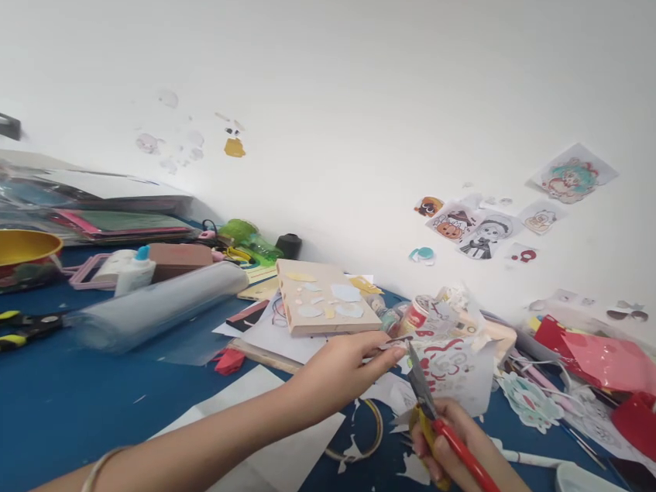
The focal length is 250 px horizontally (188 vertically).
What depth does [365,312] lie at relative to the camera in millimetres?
411

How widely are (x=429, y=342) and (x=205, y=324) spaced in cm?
35.0

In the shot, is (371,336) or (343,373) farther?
(371,336)

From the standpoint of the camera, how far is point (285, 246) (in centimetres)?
71.1

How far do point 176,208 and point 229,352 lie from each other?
2.231ft

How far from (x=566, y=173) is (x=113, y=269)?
2.927 ft

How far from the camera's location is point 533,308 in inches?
21.47

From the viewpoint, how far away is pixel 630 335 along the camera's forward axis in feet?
1.55

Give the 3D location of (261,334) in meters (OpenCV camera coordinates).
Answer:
(-0.081, 0.157, 0.373)

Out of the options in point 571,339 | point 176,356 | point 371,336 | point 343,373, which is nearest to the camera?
point 343,373

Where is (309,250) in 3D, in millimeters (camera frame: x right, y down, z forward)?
(-43, 15, 774)

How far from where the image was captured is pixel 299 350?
0.36 metres

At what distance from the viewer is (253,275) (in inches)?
25.36

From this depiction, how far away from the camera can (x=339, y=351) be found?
8.93 inches

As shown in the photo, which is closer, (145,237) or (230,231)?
(145,237)

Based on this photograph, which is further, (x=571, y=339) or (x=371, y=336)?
(x=571, y=339)

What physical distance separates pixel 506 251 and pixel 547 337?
0.961ft

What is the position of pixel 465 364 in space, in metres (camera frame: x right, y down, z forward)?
(0.148, 0.170, 0.246)

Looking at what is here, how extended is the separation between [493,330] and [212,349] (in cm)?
48.4

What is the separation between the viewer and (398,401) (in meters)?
0.34

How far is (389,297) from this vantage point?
658 millimetres

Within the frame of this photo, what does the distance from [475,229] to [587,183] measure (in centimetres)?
27.6

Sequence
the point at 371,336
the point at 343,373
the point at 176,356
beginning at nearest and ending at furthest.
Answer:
the point at 343,373 < the point at 371,336 < the point at 176,356
